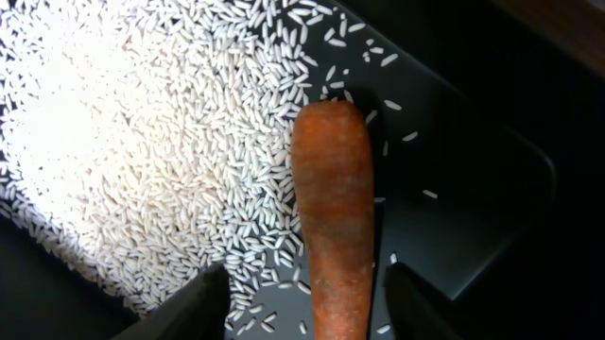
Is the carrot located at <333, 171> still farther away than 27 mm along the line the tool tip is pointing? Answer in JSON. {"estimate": false}
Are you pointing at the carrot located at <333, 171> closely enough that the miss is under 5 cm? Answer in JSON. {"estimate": true}
